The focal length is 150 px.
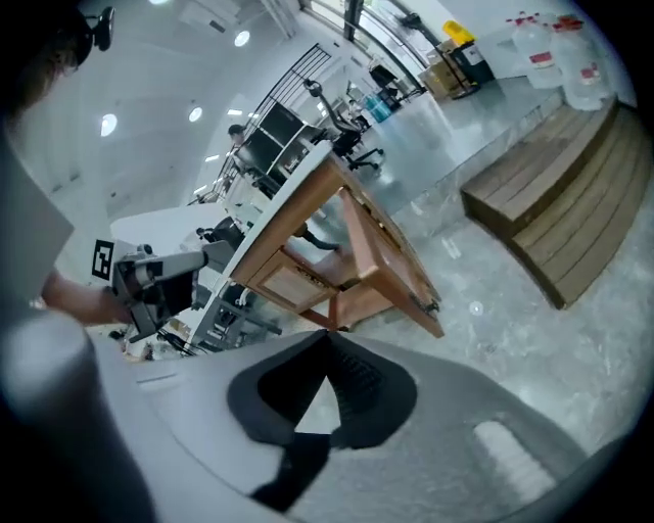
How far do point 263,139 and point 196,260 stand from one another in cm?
182.2

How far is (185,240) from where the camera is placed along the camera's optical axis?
2.98 meters

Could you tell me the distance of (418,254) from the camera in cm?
80.8

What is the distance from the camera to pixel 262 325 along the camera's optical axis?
1.37 m

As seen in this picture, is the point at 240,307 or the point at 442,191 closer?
the point at 442,191

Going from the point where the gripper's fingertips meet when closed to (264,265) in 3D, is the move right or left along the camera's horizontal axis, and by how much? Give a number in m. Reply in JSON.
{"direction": "left", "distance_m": 0.207}

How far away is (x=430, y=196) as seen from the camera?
671 mm

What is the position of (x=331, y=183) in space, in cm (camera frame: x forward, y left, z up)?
(31.5, -0.9, 16.0)

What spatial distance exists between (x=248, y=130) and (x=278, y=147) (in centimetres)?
590.8

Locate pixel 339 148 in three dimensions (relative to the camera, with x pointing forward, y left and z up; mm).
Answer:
(1382, -126, 1106)

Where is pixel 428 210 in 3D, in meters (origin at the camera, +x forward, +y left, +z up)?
(0.719, -0.538, 0.247)

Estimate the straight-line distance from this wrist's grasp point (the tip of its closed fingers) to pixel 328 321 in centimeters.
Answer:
79.6

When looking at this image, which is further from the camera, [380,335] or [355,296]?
[355,296]

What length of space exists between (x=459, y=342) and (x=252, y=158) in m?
2.17

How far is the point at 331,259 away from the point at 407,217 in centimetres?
47.0

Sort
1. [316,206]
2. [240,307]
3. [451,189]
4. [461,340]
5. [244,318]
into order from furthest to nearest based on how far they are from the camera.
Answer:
[240,307] → [244,318] → [451,189] → [461,340] → [316,206]

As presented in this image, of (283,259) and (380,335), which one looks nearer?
(283,259)

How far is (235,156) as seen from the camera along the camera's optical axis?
137.1 cm

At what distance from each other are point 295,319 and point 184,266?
4.782ft

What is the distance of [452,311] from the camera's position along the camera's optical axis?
0.53 metres

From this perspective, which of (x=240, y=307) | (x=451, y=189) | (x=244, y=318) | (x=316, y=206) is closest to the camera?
(x=316, y=206)

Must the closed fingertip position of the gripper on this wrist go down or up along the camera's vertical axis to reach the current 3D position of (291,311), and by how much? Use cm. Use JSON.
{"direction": "down", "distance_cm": 19.9}

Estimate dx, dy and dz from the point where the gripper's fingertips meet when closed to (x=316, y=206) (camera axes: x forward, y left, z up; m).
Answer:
(0.247, 0.019, 0.172)

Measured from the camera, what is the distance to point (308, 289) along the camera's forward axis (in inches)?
22.62

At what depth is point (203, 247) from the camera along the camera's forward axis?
1.27m

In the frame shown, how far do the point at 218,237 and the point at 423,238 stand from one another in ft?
7.52

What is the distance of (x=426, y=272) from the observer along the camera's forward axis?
72.2cm
